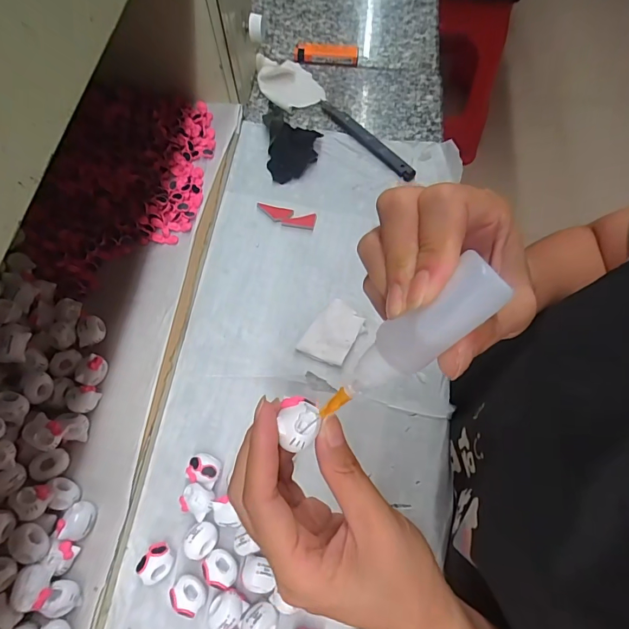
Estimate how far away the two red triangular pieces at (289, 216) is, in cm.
42.0
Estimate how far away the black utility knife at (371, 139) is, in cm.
45.8
